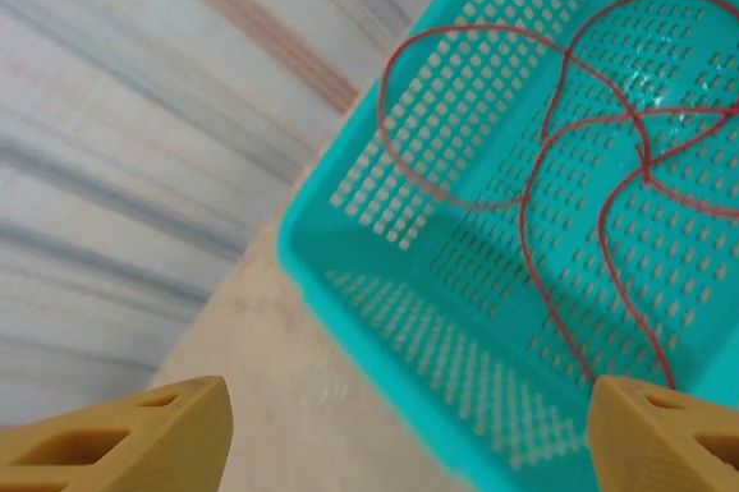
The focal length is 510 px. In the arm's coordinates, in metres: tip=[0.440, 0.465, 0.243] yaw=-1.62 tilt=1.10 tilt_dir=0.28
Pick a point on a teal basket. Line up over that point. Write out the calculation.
Teal basket: pixel (416, 279)
Where the gripper would land: (650, 472)
Error right in the picture ≈ -0.133 m
Error up in the picture ≈ 0.133 m
Picture right, in the arm's axes = (cos(yaw), sin(yaw)) = (cos(-1.62), sin(-1.62)) = (-0.049, -0.999)
Picture up, in the arm's axes = (-sin(yaw), cos(yaw)) = (0.999, -0.049)
Move = error right · picture right + error up · picture up = -0.133 · (-0.049, -0.999) + 0.133 · (0.999, -0.049) = (0.139, 0.126) m
Target = tip + move = (0.440, 0.465) + (0.139, 0.126) = (0.579, 0.591) m
Length of the move = √(0.139² + 0.126²) = 0.188 m
Lined up before the move (within 0.02 m)? 0.188 ≥ 0.02, so no
